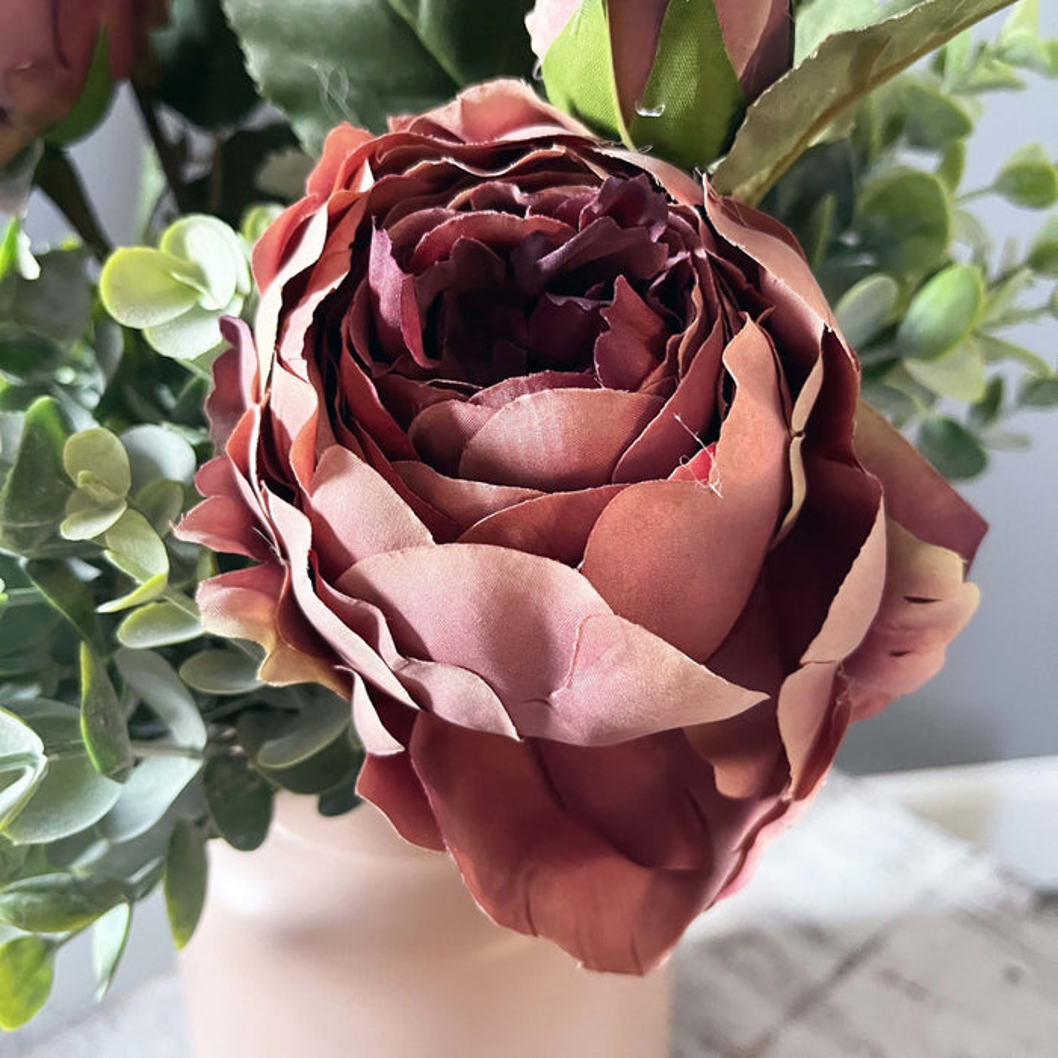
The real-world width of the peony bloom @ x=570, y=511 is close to 122 mm.
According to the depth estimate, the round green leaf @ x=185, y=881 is 326 mm from the camera.
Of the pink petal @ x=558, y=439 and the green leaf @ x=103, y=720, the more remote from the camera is the green leaf.
